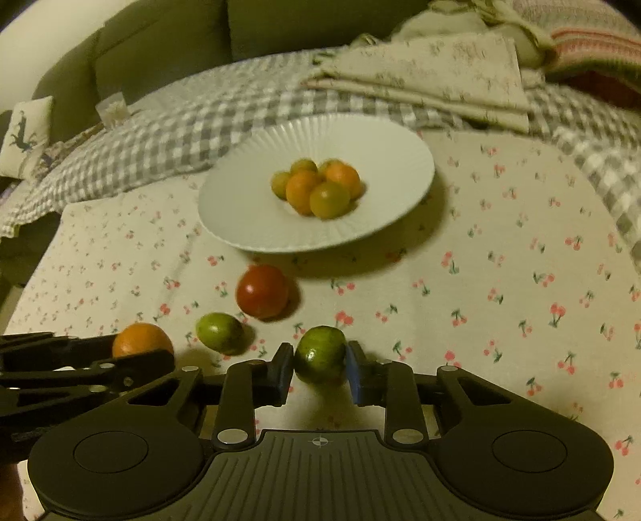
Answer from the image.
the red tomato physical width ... 3.6 centimetres
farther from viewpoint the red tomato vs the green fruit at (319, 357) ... the red tomato
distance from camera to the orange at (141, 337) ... 15.3 centimetres
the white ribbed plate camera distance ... 26.1 centimetres
